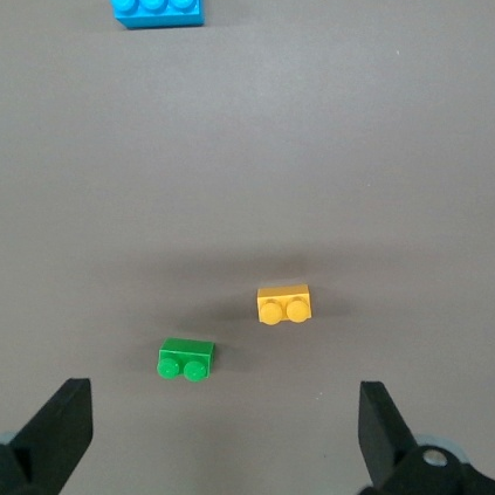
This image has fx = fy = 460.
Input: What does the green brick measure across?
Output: About 6.4cm
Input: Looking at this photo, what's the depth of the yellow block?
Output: About 53.8cm
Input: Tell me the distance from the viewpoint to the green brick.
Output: About 53.1cm
